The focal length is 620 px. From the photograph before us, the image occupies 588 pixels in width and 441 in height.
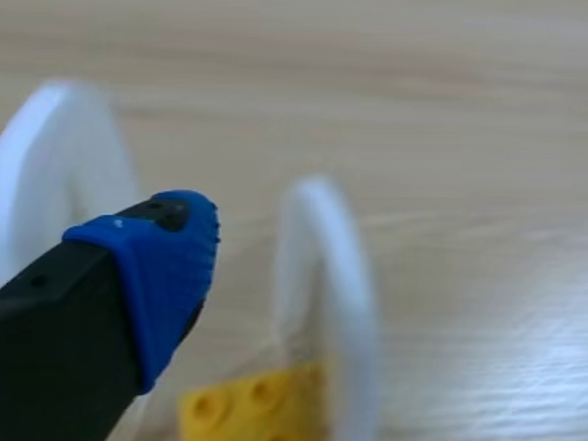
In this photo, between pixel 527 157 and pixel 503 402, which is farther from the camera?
pixel 527 157

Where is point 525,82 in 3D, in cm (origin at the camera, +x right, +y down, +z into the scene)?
(12.5, -7.4, 32.2)

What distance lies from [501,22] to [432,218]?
6.69 inches

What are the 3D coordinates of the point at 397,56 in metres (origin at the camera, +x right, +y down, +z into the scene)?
(0.055, -0.088, 0.324)

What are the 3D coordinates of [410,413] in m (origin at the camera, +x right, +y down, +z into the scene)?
(0.038, 0.063, 0.202)

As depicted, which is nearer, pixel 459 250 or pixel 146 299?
pixel 146 299

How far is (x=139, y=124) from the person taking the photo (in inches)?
10.73

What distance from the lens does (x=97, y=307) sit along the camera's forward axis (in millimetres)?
92

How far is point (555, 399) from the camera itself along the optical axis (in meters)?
0.209

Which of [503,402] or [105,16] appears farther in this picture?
[105,16]

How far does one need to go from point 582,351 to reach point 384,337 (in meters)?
0.075

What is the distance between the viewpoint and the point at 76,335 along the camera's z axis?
0.289 feet

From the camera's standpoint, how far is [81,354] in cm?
8.9

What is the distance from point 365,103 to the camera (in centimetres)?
29.7

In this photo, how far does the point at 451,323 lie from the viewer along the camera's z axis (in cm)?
22.5

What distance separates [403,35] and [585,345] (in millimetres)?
194

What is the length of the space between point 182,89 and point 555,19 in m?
0.237

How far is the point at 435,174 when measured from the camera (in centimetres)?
27.1

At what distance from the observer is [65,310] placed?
3.36 inches

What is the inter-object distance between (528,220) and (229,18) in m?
0.185

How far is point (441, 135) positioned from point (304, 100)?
6.7 centimetres

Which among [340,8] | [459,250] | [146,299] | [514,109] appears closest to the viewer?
[146,299]

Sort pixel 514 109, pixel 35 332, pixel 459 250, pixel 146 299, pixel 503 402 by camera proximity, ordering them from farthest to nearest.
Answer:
pixel 514 109, pixel 459 250, pixel 503 402, pixel 146 299, pixel 35 332
